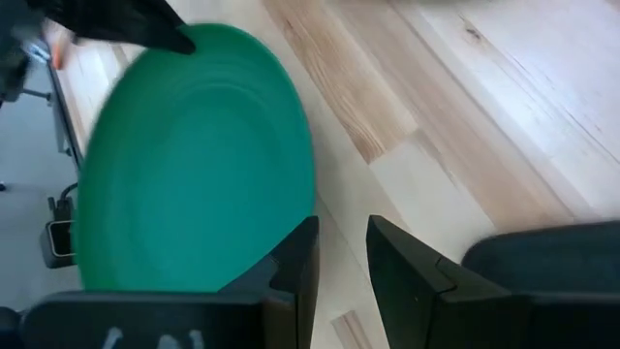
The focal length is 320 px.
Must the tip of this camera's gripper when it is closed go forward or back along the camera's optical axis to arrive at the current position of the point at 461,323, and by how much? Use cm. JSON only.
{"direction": "back", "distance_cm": 6.1}

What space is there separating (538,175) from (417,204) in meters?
0.072

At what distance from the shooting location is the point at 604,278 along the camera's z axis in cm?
15.7

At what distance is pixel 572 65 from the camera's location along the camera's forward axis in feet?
0.583

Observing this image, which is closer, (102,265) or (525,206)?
(525,206)

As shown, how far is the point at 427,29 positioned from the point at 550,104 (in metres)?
0.090

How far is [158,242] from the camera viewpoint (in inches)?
10.60

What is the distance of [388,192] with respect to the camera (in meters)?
0.222

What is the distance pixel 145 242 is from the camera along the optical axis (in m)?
0.271

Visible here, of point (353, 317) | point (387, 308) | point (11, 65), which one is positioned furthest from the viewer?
point (353, 317)

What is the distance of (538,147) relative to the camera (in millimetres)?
184

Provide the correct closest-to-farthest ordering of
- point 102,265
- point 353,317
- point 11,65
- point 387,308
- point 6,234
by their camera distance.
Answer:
1. point 387,308
2. point 11,65
3. point 353,317
4. point 102,265
5. point 6,234

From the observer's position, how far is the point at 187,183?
267 mm

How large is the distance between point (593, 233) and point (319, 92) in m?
0.191

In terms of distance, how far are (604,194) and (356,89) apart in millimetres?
160

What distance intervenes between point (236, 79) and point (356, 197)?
0.131 m

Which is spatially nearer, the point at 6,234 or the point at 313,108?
the point at 313,108

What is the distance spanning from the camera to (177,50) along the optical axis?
0.250 meters

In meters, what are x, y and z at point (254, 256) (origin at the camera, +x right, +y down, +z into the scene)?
(-0.045, 0.061, 0.239)

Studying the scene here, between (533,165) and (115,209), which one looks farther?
(115,209)

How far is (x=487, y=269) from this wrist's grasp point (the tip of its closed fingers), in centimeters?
12.1

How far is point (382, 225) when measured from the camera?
0.310 feet

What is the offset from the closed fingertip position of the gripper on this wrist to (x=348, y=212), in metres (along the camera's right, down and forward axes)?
(0.015, 0.008, 0.123)

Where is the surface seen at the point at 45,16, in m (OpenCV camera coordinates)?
(-0.157, -0.093, 0.181)

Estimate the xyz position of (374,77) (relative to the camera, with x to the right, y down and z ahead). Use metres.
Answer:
(0.045, -0.073, 0.229)

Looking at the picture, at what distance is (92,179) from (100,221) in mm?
37

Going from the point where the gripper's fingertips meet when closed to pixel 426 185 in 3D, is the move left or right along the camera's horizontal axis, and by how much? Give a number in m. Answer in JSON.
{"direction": "right", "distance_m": 0.066}
